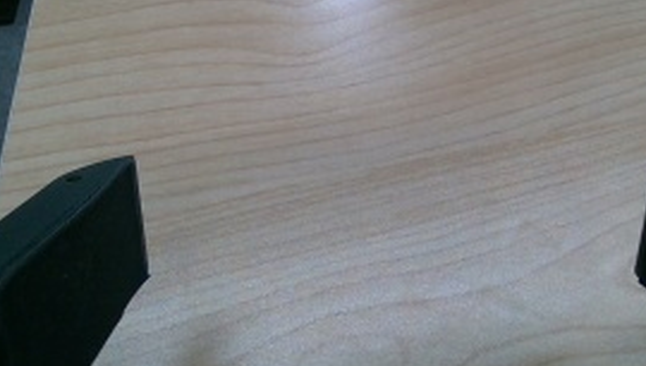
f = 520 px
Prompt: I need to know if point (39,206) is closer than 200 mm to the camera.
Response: Yes

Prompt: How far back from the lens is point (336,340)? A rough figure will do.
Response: 11 cm

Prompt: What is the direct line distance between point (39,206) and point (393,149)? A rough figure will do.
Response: 9 cm

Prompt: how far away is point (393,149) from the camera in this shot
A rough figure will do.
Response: 14 cm

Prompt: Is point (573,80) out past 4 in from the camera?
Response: Yes

